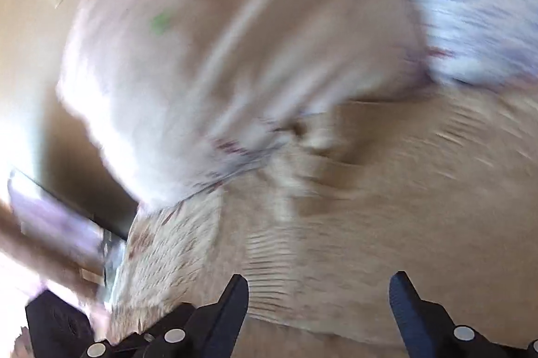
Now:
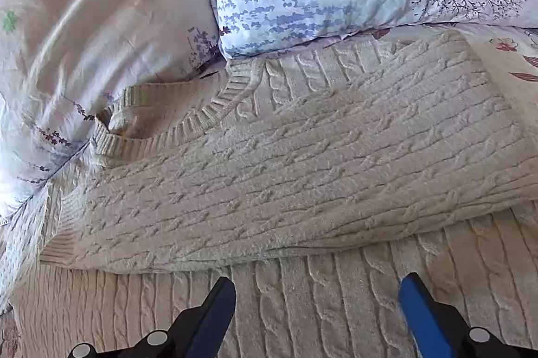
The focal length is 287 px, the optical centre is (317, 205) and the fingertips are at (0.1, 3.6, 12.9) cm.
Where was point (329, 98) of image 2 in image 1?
out of view
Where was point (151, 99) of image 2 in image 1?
[361, 120]
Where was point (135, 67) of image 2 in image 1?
[337, 83]
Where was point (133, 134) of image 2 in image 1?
[344, 158]
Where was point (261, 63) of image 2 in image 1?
[487, 97]
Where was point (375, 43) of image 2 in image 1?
out of view
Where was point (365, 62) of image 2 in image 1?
out of view
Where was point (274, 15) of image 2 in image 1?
[504, 47]
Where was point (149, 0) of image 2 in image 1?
[346, 9]
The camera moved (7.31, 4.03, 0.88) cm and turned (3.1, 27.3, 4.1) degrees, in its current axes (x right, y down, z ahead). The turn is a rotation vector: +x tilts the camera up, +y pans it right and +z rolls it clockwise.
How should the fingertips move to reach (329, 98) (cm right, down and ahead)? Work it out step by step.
Same point in image 1: out of view, so can't triangulate
Depth by eye ≈ 17.7 cm
Right of the camera ≈ 0.8 cm
Down from the camera ≈ -7.0 cm
From the fingertips = (right, down, depth) − fingertips = (0.8, -7.0, 17.7) − (0.1, 3.6, 12.9) = (0.7, -10.6, 4.8) cm
Between the fingers? no
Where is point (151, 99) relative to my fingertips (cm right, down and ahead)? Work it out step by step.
Same point in image 1: (361, 120)
Lens distortion: too large to triangulate
Depth by eye ≈ 21.9 cm
Right of the camera ≈ -15.3 cm
Down from the camera ≈ -9.8 cm
From the fingertips = (right, down, depth) − fingertips = (-15.3, -9.8, 21.9) − (0.1, 3.6, 12.9) = (-15.4, -13.4, 9.0) cm
Between the fingers? no
